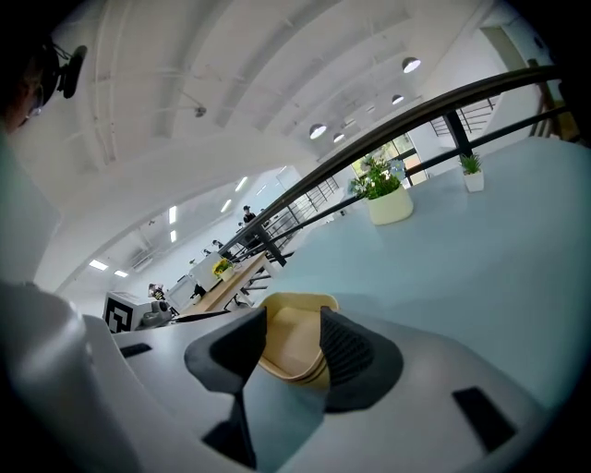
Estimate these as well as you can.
Could you tell me how far apart point 322,260 and point 400,219 really are? -> 0.245 meters
Depth reading at point 167,201? -> 1.806 meters
Camera distance of point 400,219? -> 0.311 meters
Which of these is closer to the viewer: point 183,200 or point 216,129? -> point 183,200
For this image, determine the depth of point 399,207. -> 0.302 meters
Work out which of point 322,260 and point 383,318 is closer to the camera. -> point 383,318
Find the distance between point 399,207 and point 383,318. -> 0.280 meters
